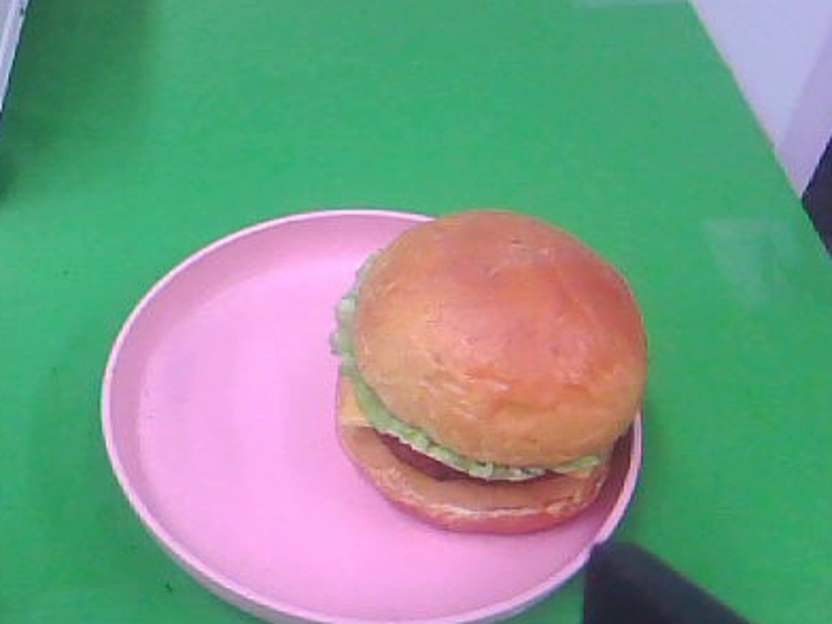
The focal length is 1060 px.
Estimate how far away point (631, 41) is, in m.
0.627
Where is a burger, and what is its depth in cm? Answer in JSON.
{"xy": [489, 342], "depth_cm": 33.0}
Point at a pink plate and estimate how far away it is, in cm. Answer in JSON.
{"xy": [234, 470], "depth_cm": 41.7}
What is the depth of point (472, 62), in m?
0.608
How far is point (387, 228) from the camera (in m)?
0.468
